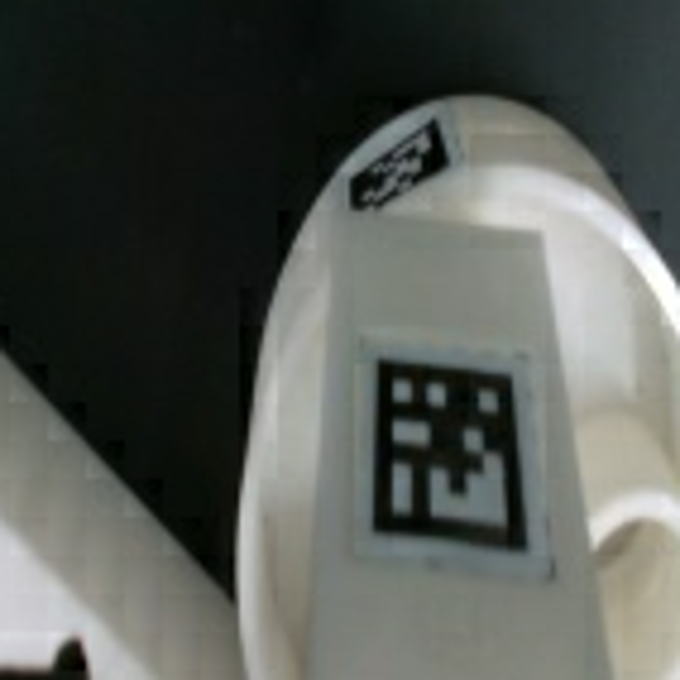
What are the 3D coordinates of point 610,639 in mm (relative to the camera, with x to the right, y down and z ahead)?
(62, 38, 172)

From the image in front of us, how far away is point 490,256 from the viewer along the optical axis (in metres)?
0.121

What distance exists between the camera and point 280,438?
0.504ft

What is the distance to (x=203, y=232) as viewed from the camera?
0.560ft

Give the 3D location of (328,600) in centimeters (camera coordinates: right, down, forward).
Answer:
(-0.1, 1.7, 8.8)

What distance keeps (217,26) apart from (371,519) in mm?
89

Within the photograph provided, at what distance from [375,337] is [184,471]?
86 mm

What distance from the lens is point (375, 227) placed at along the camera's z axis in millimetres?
124

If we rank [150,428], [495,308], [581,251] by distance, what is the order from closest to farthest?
[495,308] < [581,251] < [150,428]

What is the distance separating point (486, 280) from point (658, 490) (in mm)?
58

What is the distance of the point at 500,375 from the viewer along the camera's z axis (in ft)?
0.354

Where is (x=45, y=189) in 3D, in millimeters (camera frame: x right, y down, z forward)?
(-64, -19, 168)

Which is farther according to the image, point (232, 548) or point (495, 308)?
point (232, 548)

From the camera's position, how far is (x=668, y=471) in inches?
6.29

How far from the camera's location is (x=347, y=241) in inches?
4.79

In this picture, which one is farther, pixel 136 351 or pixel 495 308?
pixel 136 351

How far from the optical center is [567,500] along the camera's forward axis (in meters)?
0.097

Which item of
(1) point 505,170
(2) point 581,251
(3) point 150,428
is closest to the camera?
(1) point 505,170

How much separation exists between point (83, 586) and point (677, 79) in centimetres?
14.1

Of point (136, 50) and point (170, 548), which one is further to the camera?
point (170, 548)

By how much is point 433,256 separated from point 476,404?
0.020m

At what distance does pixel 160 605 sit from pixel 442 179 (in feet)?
0.278

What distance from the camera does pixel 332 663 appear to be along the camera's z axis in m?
0.084
